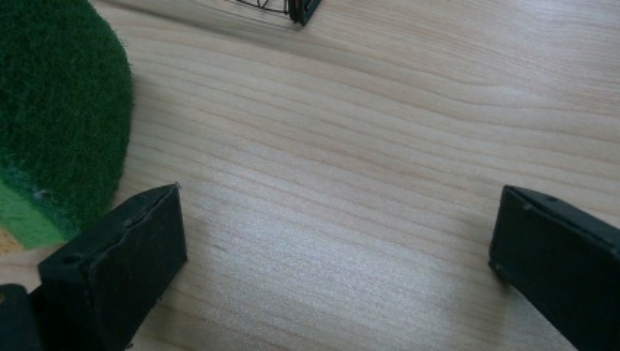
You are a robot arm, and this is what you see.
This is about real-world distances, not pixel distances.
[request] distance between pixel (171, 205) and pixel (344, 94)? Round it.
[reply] 0.08 meters
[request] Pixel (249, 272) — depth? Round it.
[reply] 0.09 meters
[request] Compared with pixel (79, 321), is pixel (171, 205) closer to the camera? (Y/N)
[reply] N
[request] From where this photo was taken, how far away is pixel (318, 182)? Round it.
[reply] 0.11 meters
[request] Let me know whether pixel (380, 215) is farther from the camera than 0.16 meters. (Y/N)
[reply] N
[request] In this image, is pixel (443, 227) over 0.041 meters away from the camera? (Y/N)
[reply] Y
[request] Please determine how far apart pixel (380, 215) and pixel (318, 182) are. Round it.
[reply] 0.02 meters
